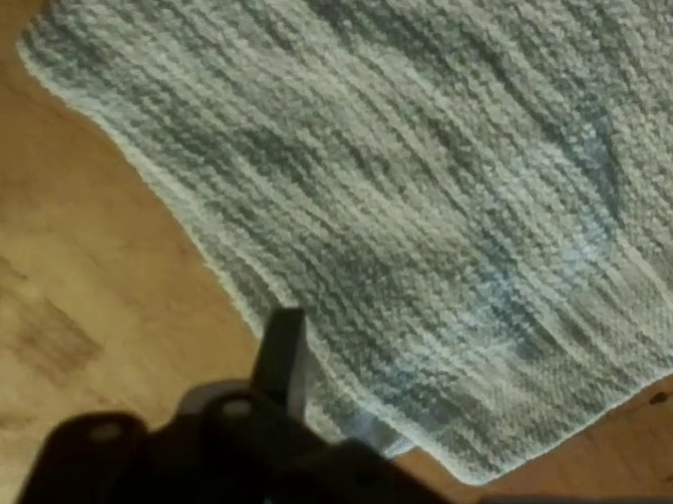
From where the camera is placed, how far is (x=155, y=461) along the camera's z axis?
111 millimetres

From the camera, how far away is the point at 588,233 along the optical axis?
8.13 inches

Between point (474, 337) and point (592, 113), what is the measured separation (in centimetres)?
7.8

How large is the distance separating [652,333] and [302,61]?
13.4cm

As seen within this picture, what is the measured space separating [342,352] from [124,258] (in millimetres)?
77

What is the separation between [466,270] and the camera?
215 millimetres

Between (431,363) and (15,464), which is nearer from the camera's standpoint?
(431,363)

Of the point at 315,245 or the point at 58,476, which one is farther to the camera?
the point at 315,245

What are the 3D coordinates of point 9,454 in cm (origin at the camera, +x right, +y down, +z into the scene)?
(-13.1, 8.1, 30.3)

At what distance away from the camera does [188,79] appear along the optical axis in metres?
0.195

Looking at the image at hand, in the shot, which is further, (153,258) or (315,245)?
(153,258)

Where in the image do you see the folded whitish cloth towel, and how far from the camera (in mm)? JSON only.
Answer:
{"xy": [444, 167], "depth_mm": 201}

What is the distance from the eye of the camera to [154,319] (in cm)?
25.6

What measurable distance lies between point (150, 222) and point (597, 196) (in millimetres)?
135

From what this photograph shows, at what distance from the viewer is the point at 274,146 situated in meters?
0.205

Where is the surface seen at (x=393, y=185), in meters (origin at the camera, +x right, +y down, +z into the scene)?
(0.016, -0.019, 0.206)

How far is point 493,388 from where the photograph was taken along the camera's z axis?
240mm

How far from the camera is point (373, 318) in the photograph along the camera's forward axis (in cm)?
22.5
